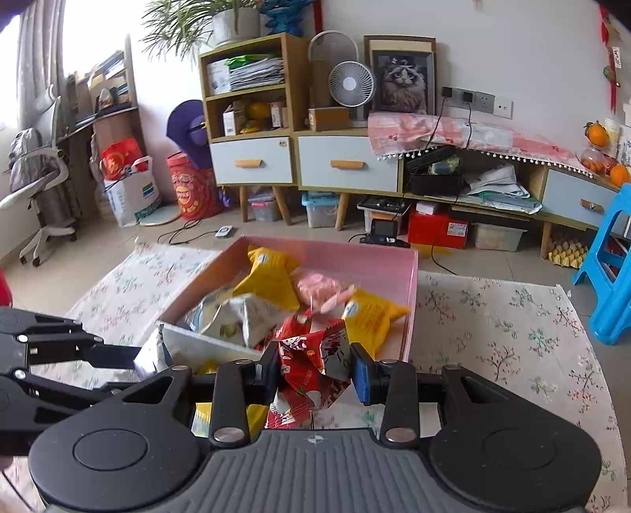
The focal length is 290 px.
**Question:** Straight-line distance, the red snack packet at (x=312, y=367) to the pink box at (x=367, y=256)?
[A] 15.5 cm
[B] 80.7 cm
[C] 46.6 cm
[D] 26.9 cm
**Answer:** [D]

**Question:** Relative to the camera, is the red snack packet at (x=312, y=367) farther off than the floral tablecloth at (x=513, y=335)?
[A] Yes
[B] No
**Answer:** [B]

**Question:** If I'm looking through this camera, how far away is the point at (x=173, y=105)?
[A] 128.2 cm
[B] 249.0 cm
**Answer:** [A]

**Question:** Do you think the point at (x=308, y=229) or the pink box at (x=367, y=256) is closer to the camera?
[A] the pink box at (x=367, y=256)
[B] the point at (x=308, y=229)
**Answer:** [A]

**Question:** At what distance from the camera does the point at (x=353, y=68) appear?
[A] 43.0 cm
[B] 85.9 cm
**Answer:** [B]

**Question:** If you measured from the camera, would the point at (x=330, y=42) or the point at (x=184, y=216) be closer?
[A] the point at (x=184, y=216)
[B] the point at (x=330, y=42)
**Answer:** [B]

